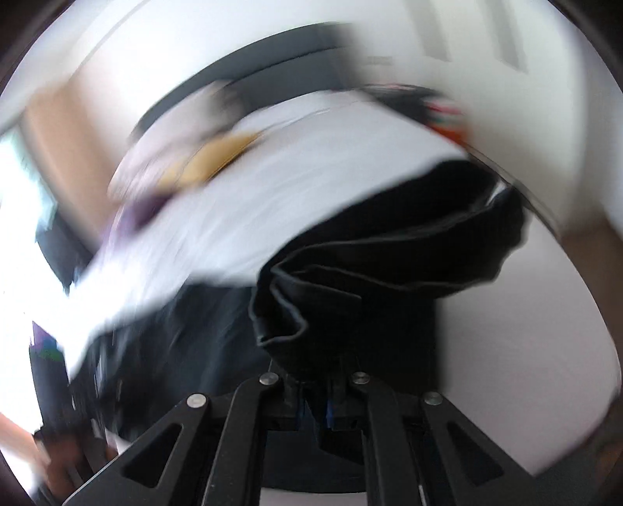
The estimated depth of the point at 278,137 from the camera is 99.3 cm.
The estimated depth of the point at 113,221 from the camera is 88.2 cm.
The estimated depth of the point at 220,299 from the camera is 31.5 cm.
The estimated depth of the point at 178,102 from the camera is 140.9 cm.
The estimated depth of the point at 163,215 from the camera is 82.7 cm.
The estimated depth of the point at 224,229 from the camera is 49.9 cm.
